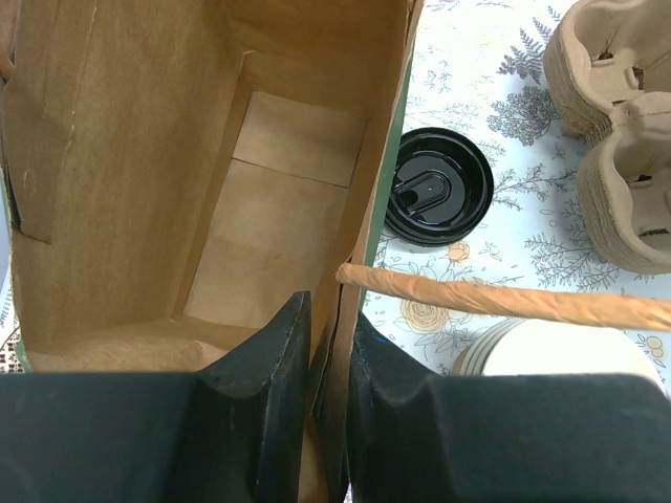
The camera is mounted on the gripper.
the black lid at <441, 194> side relative to gripper (left/right)	right
fingertips → the brown paper bag at <194, 144> (centimeters)	15.9
the black lid at <441, 194> along-axis distance ahead of gripper (centimeters)	16.8
